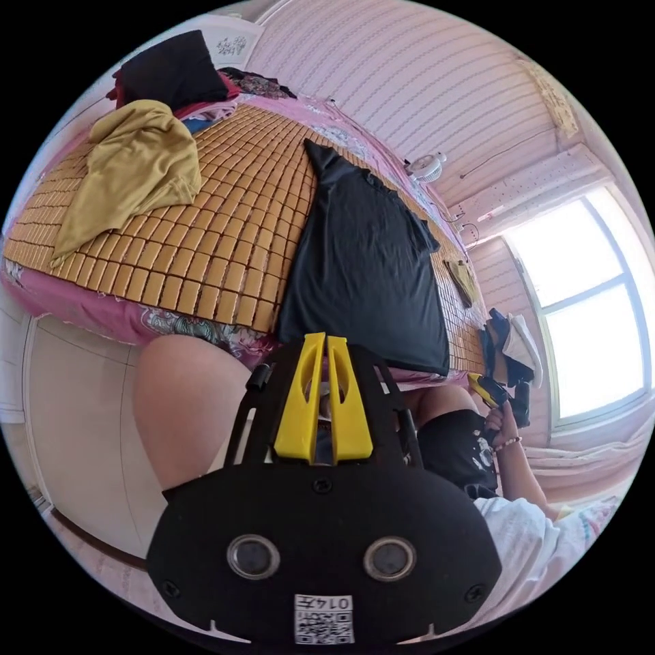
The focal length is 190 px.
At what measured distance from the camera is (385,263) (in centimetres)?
41.8

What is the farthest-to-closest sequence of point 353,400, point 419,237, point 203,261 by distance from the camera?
point 419,237 → point 203,261 → point 353,400

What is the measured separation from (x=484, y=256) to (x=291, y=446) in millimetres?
2244

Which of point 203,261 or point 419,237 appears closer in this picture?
point 203,261

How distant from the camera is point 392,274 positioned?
0.419 metres

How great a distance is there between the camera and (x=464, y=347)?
1.925 feet

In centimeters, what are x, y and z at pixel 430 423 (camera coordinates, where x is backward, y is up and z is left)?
(-40.6, -21.7, -24.6)

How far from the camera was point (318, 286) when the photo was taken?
0.934ft

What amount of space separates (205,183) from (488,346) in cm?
111.9

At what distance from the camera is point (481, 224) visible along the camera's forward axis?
4.452ft

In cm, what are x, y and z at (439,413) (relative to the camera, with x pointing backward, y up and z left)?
(-42.0, -20.1, -28.0)

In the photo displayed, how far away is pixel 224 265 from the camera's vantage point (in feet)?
0.694

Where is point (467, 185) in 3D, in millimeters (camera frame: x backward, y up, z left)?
(-1371, 1607, -1493)

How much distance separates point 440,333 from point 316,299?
0.384m

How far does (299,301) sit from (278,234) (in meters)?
0.121

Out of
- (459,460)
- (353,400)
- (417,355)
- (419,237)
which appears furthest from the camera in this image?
(419,237)

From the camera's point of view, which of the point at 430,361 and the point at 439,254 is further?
the point at 439,254

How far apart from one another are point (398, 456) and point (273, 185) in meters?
0.420

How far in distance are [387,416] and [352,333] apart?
0.234 meters

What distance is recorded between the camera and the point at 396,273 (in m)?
0.430

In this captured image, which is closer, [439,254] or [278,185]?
[278,185]

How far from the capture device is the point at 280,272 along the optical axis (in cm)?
25.7

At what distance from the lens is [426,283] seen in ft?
1.669
